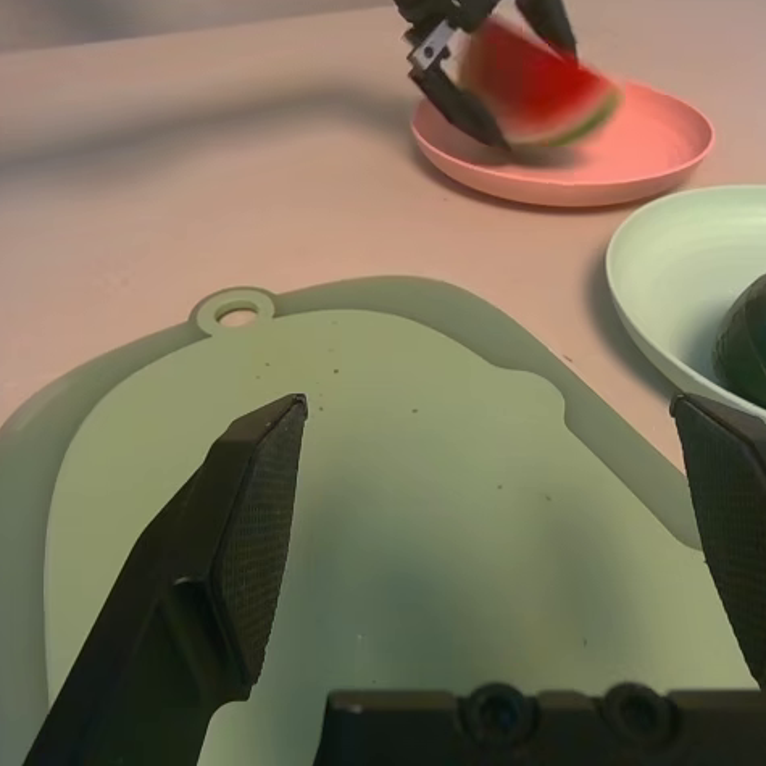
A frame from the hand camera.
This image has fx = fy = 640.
* **physical length of the watermelon seen at (x=547, y=100):** 0.094 m
* **the watermelon seen at (x=547, y=100) depth estimate:** 0.379 m
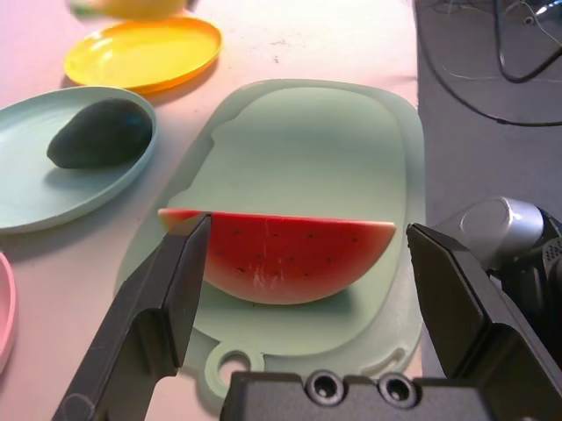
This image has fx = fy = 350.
* **physical length of the avocado seen at (x=110, y=132):** 0.091 m
* **the yellow plate seen at (x=143, y=57) depth estimate:** 0.456 m
